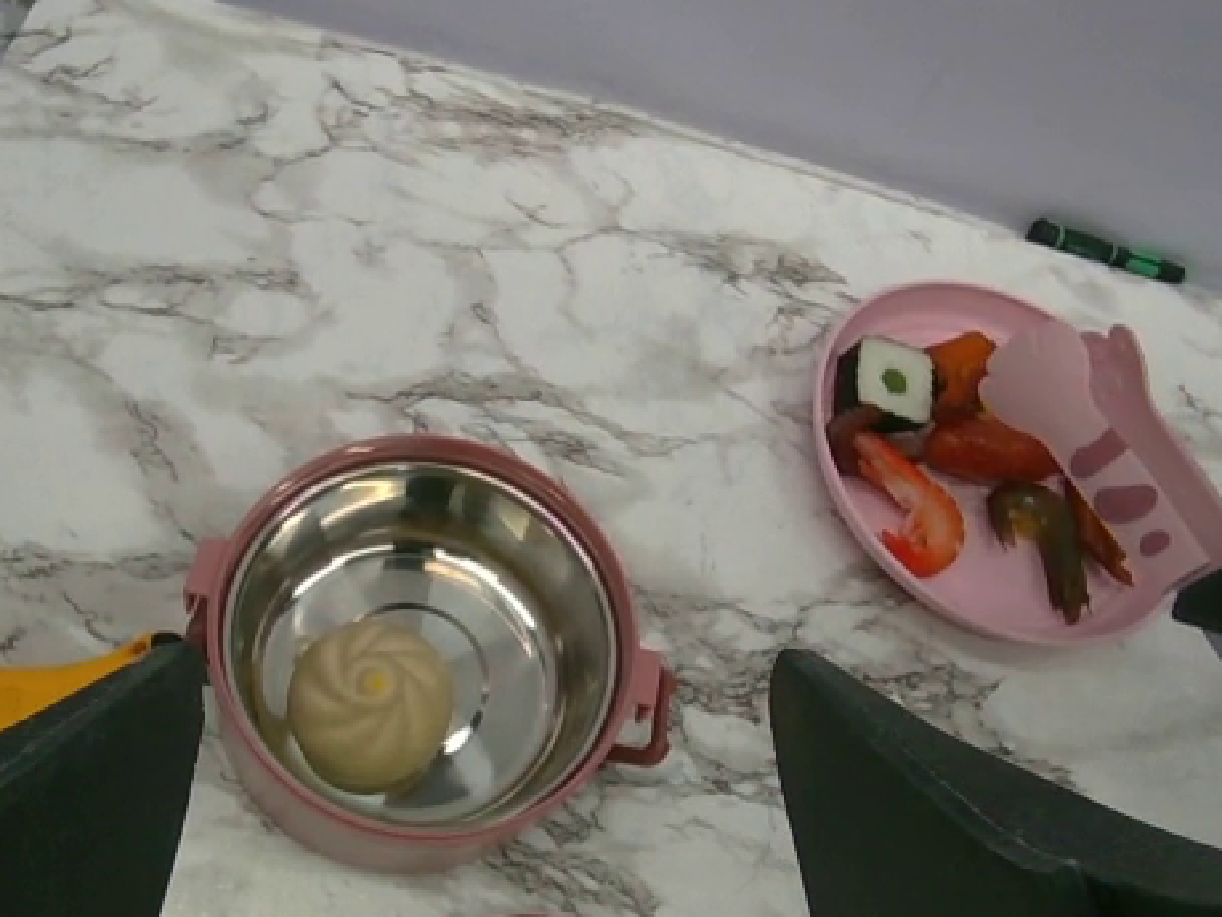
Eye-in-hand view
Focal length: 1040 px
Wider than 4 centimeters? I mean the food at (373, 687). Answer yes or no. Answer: Yes.
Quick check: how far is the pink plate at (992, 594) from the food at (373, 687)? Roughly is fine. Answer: ~30 centimeters.
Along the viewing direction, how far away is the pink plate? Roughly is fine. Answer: ~48 centimeters.
